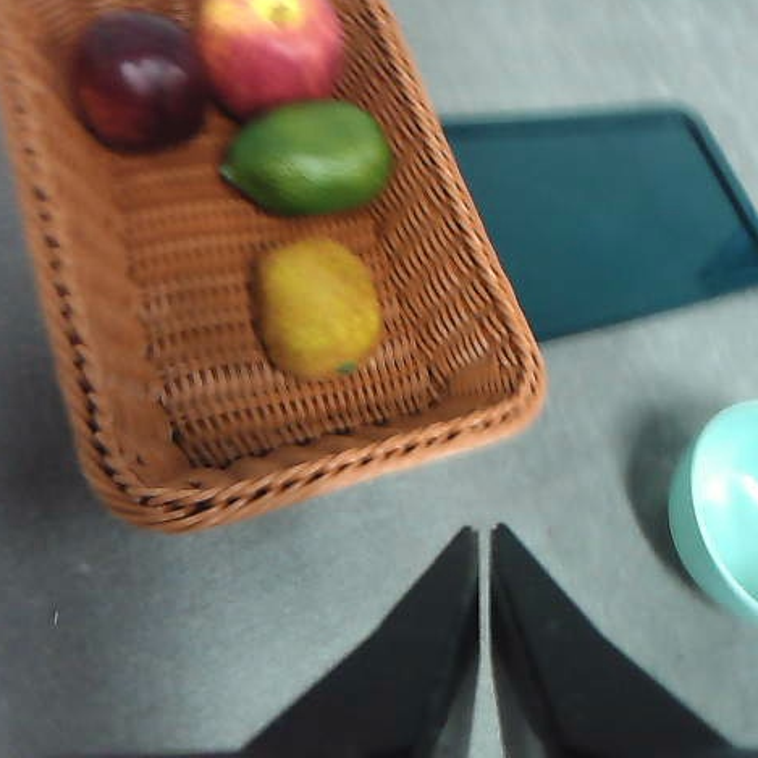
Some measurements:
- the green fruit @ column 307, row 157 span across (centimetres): 5.5
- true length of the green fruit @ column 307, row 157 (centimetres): 8.3
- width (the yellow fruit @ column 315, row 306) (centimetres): 5.5
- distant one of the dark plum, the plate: plate
